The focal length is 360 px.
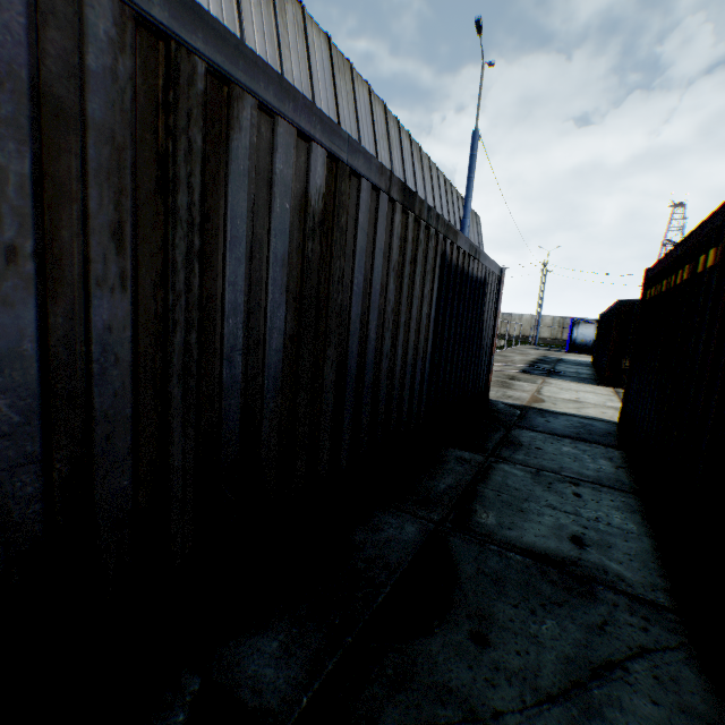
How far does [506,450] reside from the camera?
5.30 meters

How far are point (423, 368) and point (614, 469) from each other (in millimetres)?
3008

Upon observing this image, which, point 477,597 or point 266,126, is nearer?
point 266,126

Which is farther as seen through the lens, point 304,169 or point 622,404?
point 622,404

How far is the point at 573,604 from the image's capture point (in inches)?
94.7

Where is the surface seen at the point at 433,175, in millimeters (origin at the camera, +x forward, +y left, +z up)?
(22078, -4312, 11419)

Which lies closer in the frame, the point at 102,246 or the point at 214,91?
the point at 102,246

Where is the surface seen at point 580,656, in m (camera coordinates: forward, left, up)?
(2.02, -1.22, -1.64)

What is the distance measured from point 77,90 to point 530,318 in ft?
167

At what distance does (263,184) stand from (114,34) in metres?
0.79

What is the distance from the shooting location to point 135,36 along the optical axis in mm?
1343

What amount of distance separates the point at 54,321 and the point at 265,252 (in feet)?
3.48

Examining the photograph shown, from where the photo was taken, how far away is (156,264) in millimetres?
1542

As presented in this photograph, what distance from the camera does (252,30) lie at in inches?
376

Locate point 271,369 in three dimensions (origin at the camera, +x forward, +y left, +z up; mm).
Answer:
(2186, 550, -44)

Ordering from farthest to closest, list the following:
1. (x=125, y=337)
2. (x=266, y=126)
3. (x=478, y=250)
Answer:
1. (x=478, y=250)
2. (x=266, y=126)
3. (x=125, y=337)

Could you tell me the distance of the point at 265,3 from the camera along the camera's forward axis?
1012cm

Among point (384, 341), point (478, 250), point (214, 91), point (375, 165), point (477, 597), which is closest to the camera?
point (214, 91)

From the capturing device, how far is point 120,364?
145 cm

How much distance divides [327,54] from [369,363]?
47.5 ft

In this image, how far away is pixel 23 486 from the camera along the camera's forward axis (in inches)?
48.6

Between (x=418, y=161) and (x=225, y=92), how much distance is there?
2108cm

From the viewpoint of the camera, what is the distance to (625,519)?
3580mm
